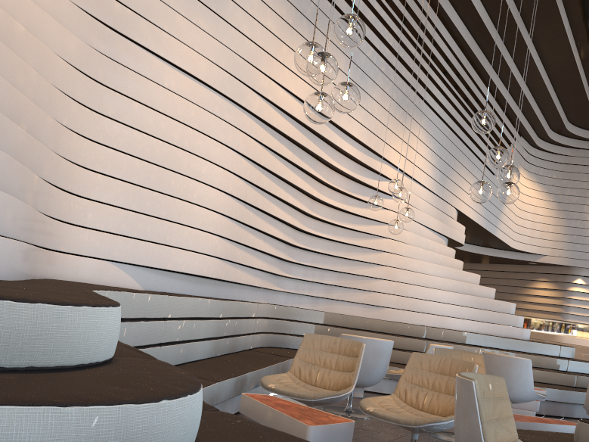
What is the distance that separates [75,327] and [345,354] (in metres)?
3.54

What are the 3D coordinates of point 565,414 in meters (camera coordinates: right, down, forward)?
(3.51, 2.48, 8.35)

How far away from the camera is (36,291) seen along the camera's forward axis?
6.76 feet

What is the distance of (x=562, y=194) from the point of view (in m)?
15.7

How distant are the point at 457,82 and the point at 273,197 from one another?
206 inches

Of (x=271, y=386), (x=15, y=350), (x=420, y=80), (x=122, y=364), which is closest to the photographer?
(x=15, y=350)

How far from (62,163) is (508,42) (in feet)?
29.6

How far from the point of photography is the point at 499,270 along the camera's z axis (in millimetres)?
17395

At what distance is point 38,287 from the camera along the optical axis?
90.3 inches

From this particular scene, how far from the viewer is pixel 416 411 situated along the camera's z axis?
14.6ft

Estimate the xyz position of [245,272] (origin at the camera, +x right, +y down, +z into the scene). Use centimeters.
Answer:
(-49, 51, 658)

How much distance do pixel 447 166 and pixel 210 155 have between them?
234 inches

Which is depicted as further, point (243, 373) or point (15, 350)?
point (243, 373)

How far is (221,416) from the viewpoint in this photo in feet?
7.52

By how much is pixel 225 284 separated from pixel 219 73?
2.04 meters

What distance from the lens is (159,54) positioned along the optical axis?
477 cm

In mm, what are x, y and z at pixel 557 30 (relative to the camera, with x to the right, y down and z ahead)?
(4125, -2948, 10894)

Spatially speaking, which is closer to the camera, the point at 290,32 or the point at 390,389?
the point at 290,32

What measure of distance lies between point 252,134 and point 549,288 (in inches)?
490

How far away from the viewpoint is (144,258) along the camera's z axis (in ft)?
15.6

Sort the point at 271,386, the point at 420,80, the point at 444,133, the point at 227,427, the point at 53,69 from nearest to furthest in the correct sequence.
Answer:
the point at 227,427 → the point at 53,69 → the point at 271,386 → the point at 420,80 → the point at 444,133

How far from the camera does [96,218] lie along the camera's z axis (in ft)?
14.2

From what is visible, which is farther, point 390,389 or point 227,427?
point 390,389
